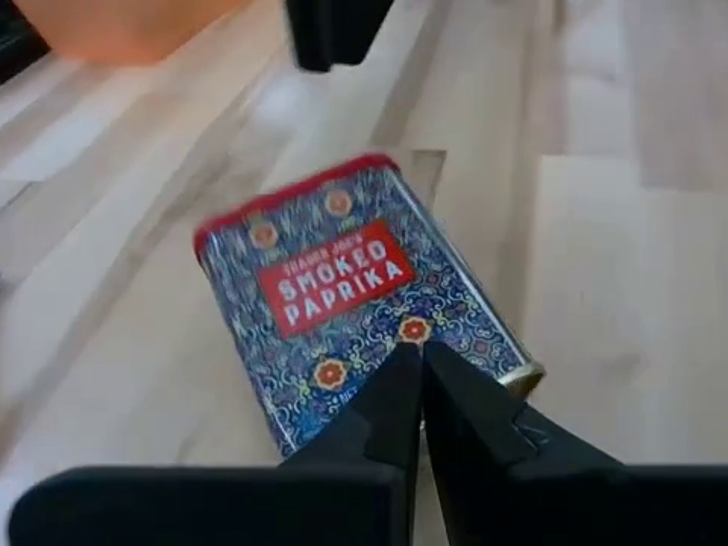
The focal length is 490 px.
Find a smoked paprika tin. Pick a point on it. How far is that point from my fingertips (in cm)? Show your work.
Where the fingertips would meet: pixel (423, 363), depth ≈ 11.0 cm
Smoked paprika tin: pixel (354, 304), depth ≈ 12.0 cm
Ahead = object depth - fingertip depth = 12.0 - 11.0 = 1.0 cm
Right of the fingertips ≈ -1.6 cm
Down from the fingertips ≈ -1.3 cm
Straight-line distance = sqrt(ahead^2 + right^2 + down^2) = sqrt(1.0^2 + (-1.6)^2 + (-1.3)^2) = 2.3 cm
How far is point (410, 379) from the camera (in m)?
0.09
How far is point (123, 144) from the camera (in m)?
0.27
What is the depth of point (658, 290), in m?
0.16
